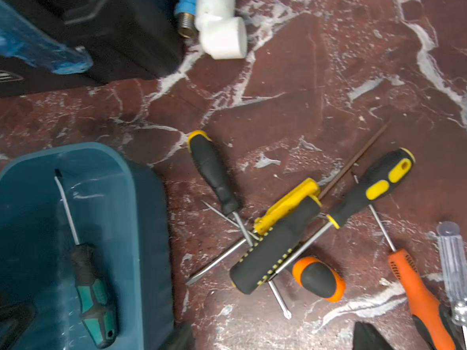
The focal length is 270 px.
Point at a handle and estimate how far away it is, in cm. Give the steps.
Location: (208, 161)
Edges: (192, 132), (235, 211)
Size in the image = √((235 - 192)² + (211 - 132)²) = 90 px
Actual size ≈ 8.4 cm
Distance from the camera = focal length × actual size / size in the image = 270 × 8.4 / 90 = 25.2 cm
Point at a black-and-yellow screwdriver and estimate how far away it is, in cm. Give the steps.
Location: (271, 255)
Edges: (231, 279), (408, 151)
Size in the image = √((408 - 231)² + (279 - 151)²) = 218 px
Actual size ≈ 17.4 cm
Distance from the camera = focal length × actual size / size in the image = 270 × 17.4 / 218 = 21.6 cm
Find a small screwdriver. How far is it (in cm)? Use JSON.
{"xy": [97, 303], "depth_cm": 26.3}
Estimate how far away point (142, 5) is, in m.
0.214
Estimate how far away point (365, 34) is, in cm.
25.3
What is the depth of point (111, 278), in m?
0.287
